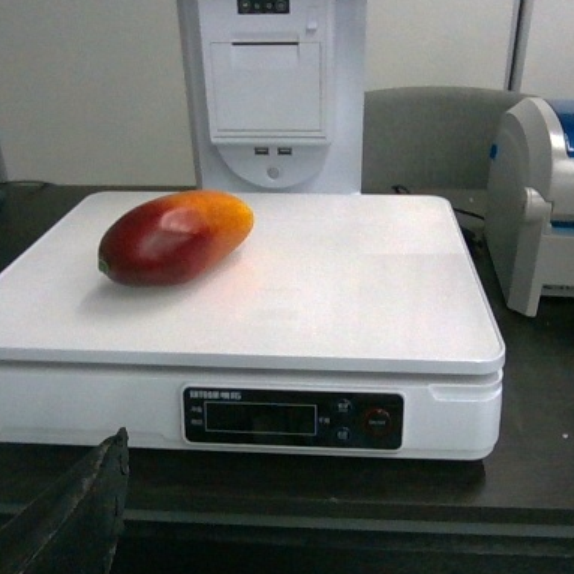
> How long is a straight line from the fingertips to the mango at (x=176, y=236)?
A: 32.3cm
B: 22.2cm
A
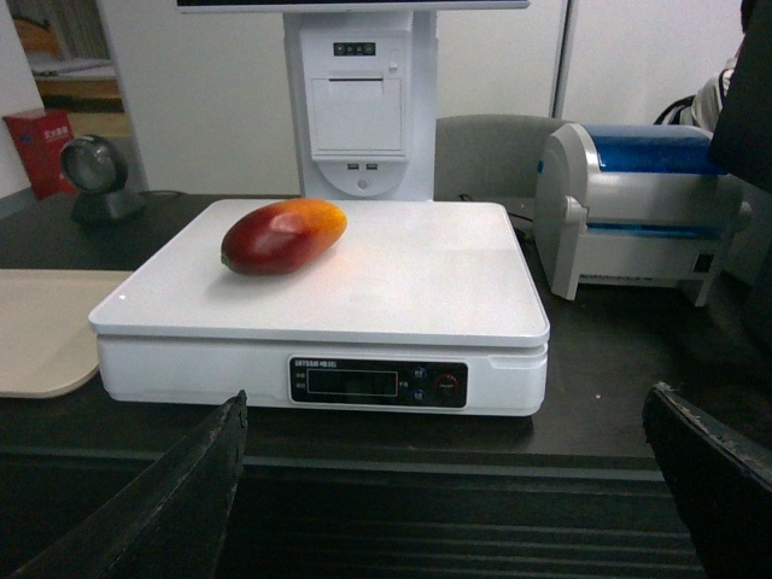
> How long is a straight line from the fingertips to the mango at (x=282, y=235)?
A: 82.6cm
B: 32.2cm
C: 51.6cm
B
